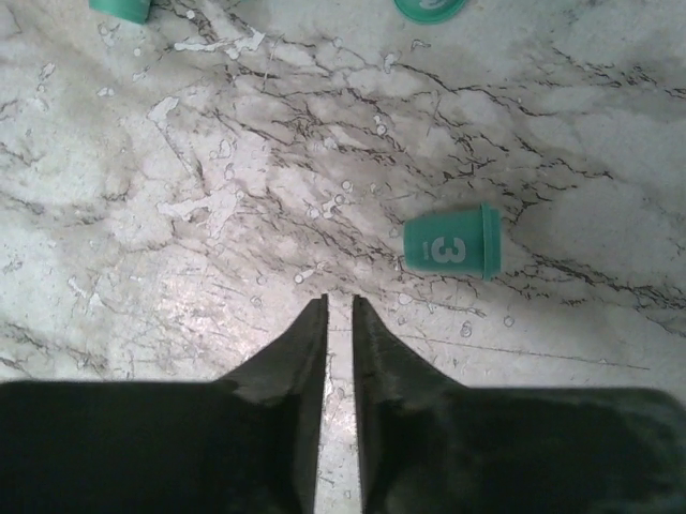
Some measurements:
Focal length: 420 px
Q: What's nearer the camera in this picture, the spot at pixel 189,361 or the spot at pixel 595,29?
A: spot at pixel 595,29
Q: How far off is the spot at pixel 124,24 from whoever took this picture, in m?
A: 0.215
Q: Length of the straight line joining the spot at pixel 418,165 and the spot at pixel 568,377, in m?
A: 0.136
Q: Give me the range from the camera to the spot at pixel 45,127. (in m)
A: 0.228
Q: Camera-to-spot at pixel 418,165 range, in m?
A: 0.211
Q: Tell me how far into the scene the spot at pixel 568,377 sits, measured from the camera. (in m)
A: 0.220
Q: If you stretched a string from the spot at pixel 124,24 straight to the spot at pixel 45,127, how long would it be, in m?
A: 0.072
